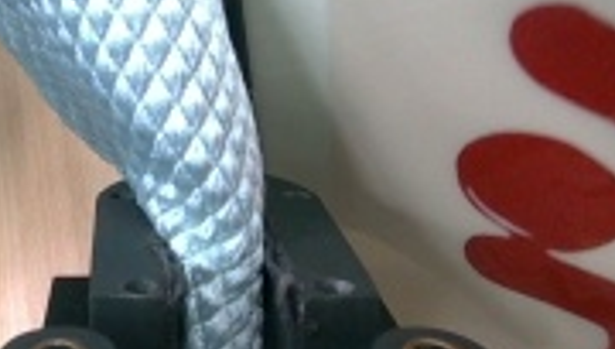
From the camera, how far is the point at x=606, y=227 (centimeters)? About 8.2 centimeters
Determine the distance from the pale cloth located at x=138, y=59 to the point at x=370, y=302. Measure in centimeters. About 3.4 centimeters
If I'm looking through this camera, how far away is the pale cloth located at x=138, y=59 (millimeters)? About 76 millimeters
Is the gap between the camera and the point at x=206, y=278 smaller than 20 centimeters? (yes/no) Yes
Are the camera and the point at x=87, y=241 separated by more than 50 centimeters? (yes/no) No
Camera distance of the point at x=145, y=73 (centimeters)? About 7.7 centimeters
